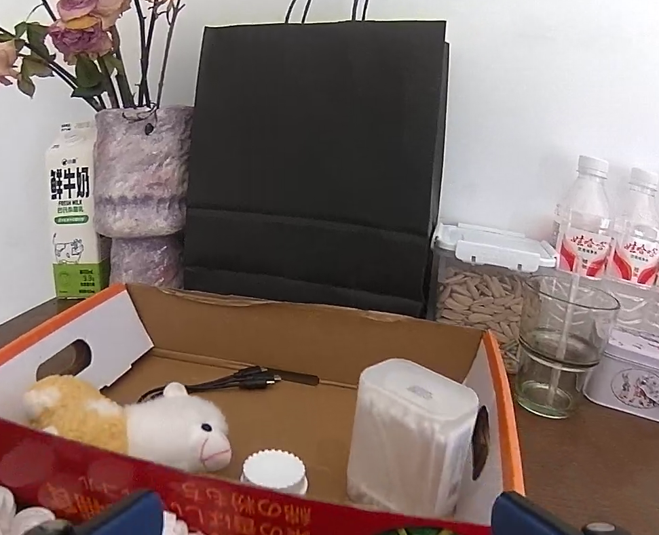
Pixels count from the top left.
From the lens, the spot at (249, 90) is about forty-nine centimetres away.
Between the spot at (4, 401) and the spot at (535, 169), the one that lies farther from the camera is the spot at (535, 169).
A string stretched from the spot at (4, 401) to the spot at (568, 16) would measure sixty-four centimetres.
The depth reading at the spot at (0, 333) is fifty centimetres.
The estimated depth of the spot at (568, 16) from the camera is forty-seven centimetres.
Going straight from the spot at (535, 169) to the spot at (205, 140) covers thirty-five centimetres.
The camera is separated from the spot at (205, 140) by fifty-one centimetres.
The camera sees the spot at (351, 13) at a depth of fifty-four centimetres.
